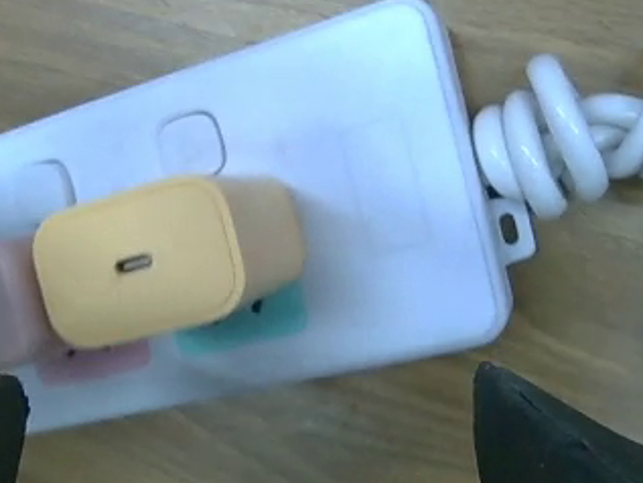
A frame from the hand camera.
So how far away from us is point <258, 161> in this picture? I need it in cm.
About 19.4 cm.
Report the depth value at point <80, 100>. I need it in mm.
Around 234 mm.
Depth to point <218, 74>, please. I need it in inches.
About 7.6 in.
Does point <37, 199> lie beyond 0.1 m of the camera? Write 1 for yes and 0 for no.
1
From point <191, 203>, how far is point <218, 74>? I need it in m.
Straight line: 0.053 m.
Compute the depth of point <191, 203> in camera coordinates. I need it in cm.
That's 15.1 cm.
